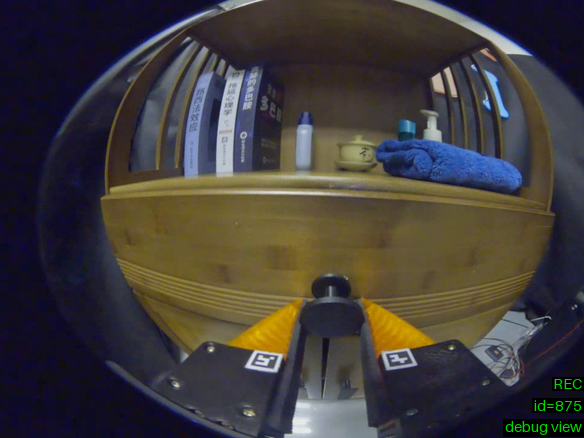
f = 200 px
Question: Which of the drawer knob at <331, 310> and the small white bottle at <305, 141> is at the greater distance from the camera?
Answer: The small white bottle.

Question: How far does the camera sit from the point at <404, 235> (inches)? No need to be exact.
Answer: 4 inches.

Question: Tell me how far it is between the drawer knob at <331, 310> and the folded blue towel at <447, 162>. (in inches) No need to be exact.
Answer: 7 inches.

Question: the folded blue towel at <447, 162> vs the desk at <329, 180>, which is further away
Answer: The folded blue towel.

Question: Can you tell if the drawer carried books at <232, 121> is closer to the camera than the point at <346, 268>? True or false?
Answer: False.

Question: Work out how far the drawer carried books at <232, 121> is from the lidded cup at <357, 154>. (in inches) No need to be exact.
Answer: 9 inches.

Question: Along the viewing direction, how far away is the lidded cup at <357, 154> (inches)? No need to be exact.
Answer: 13 inches.

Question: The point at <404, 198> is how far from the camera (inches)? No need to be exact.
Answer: 4 inches.

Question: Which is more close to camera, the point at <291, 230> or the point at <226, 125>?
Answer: The point at <291, 230>.

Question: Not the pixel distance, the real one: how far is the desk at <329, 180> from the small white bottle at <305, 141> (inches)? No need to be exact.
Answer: 11 inches.

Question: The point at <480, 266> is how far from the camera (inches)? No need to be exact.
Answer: 4 inches.

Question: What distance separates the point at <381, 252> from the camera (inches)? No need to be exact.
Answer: 5 inches.

